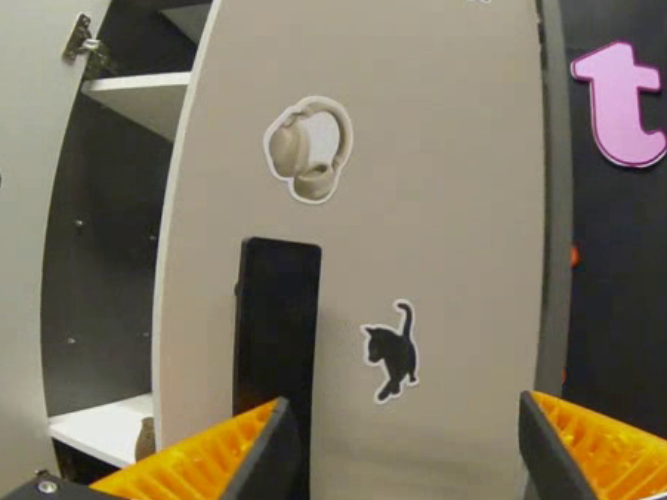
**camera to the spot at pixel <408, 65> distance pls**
0.240 meters

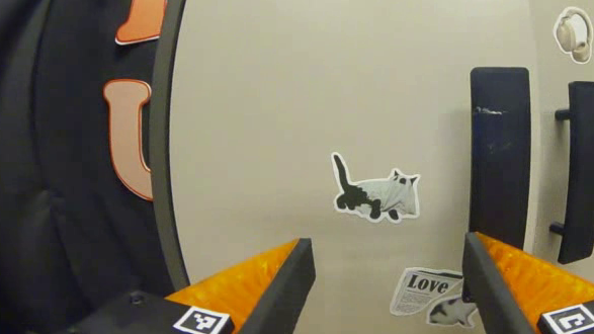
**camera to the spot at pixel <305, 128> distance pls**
0.201 meters

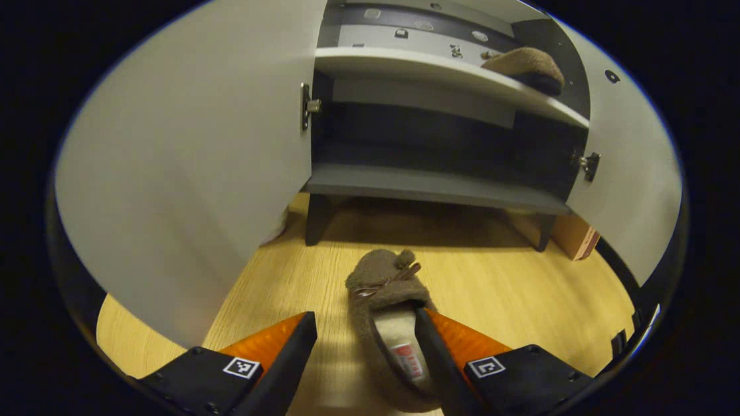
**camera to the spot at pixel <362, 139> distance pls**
0.649 meters

